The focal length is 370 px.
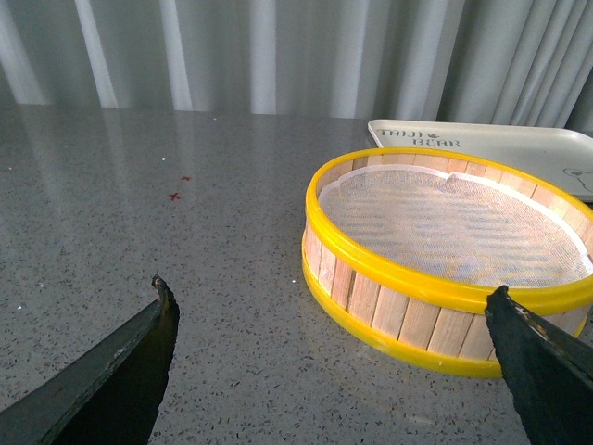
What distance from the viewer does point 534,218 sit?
328mm

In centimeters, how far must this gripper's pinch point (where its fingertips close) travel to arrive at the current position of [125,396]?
5.3

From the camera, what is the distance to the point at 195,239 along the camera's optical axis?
343mm

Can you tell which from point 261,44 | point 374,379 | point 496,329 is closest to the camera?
point 496,329

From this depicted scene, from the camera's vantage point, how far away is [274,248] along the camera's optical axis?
0.335 meters

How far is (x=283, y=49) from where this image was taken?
0.642 m

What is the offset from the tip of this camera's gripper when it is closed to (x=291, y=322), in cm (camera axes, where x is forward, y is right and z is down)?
(16.0, -1.2, 4.5)

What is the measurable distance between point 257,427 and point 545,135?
74.0cm

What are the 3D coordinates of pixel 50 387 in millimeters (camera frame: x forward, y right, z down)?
(65, -43, 28)

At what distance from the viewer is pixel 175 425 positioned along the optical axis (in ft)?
0.644

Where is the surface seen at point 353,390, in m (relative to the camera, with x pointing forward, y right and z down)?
(0.219, 0.034, 0.097)

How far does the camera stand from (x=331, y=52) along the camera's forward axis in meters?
0.663

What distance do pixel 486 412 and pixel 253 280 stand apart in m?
0.180

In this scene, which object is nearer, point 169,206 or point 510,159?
point 169,206

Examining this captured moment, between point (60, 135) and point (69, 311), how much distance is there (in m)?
0.418

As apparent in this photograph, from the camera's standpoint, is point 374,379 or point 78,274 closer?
point 374,379

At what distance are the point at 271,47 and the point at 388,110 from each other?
9.95 inches

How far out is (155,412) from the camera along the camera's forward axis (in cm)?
8.7

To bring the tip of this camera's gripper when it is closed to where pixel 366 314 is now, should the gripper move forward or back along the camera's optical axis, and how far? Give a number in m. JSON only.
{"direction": "forward", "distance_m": 0.135}

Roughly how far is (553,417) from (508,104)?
74.5 cm

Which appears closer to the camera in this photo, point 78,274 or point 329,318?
point 329,318

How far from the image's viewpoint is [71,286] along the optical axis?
284 mm

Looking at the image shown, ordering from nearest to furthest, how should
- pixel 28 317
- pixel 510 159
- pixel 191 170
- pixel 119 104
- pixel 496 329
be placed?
pixel 496 329 < pixel 28 317 < pixel 191 170 < pixel 510 159 < pixel 119 104

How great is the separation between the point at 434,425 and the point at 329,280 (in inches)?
4.11

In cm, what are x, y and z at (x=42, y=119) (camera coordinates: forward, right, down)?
(62.9, -43.5, -18.7)

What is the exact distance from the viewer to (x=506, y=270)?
0.277 metres

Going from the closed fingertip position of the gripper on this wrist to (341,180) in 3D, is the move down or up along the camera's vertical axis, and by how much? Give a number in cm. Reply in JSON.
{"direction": "up", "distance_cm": 6.7}
